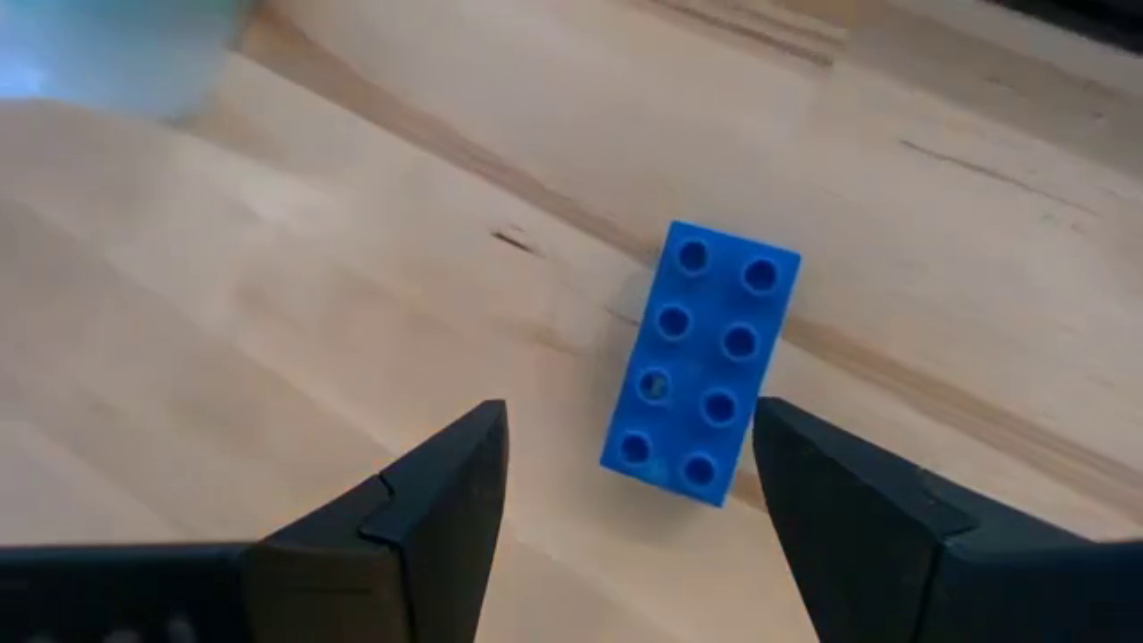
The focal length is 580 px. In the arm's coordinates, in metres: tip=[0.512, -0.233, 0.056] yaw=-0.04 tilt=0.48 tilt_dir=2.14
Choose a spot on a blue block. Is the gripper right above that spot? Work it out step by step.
Blue block: at (724, 275)
Spot straight below the gripper: (664, 403)
Gap right in the picture ≈ 0.015 m
Gap up in the picture ≈ 0.031 m
Picture right, in the arm's axes = (cos(yaw), sin(yaw)) = (cos(-0.04), sin(-0.04)) = (0.999, -0.040)
Picture up, in the arm's axes = (-sin(yaw), cos(yaw)) = (0.040, 0.999)
Move = gap right × picture right + gap up × picture up = 0.015 × (0.999, -0.040) + 0.031 × (0.040, 0.999) = (0.016, 0.030) m
Goal = tip + move = (0.512, -0.233) + (0.016, 0.030) = (0.528, -0.203) m
Length of the move = √(0.016² + 0.030²) = 0.034 m
Lined up (within 0.02 m)? 0.034 ≥ 0.02, so no
